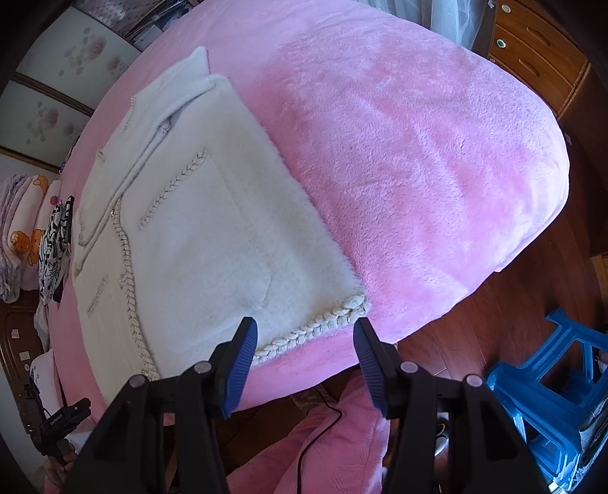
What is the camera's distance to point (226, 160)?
20.6cm

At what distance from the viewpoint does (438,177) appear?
5.58 inches

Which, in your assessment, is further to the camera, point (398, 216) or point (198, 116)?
point (198, 116)

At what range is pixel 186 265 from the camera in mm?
210

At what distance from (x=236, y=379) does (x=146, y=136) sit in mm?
371

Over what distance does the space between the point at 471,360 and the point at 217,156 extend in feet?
2.85

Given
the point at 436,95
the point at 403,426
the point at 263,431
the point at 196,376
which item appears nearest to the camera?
the point at 403,426

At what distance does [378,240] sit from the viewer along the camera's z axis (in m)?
0.16

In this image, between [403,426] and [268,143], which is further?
[268,143]

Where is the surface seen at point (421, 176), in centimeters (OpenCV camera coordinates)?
(8.4, -6.1, 14.6)

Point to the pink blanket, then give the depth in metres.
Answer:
(418, 151), 0.144 metres

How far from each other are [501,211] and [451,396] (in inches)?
6.09

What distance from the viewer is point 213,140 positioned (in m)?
0.22

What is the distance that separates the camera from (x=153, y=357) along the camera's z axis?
0.21 meters

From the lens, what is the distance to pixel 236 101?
216mm

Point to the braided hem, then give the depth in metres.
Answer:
[312, 333], 0.171 metres

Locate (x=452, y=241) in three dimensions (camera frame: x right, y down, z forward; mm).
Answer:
(111, -15, 150)

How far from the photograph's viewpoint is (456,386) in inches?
2.52

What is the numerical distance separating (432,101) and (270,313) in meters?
0.22
